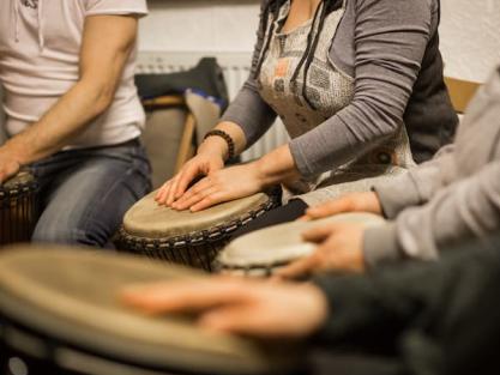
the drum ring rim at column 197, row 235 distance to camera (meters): 1.74
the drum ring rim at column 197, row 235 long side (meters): 0.33
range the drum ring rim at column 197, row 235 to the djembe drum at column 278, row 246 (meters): 0.31
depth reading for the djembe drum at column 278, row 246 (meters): 1.47
